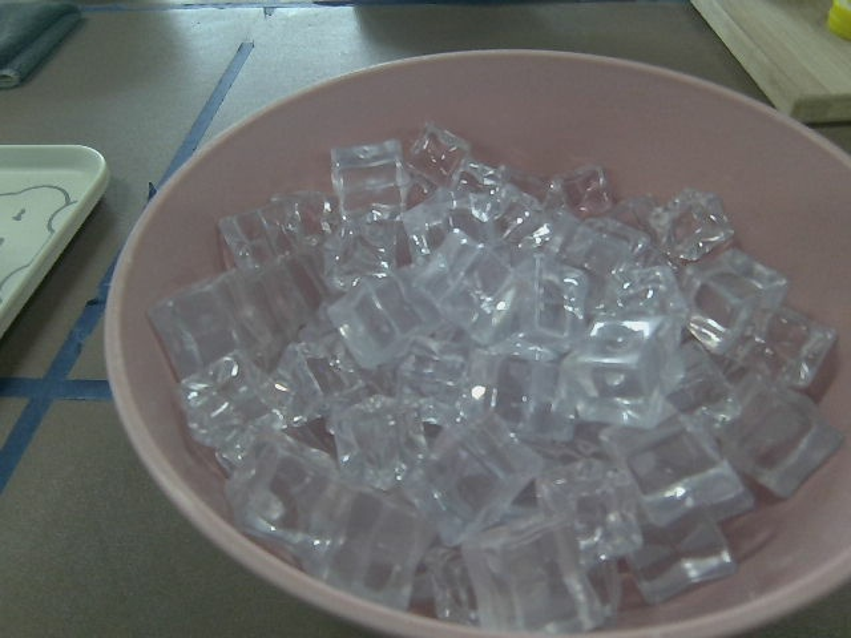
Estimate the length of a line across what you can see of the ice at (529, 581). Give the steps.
Physical size ≈ 2.4 cm
Edge pixels: (476, 595), (581, 568)
Size in pixels = √((581 - 476)² + (595 - 568)²) = 108 px
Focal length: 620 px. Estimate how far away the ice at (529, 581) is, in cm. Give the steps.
Distance = focal length · physical size / size in pixels = 620 · 2.4 / 108 = 13.8 cm
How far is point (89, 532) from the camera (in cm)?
20.8
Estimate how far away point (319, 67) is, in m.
0.435
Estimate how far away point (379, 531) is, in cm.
14.1
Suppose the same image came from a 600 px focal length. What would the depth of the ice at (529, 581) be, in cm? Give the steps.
Distance = focal length · physical size / size in pixels = 600 · 2.4 / 108 = 13.3 cm
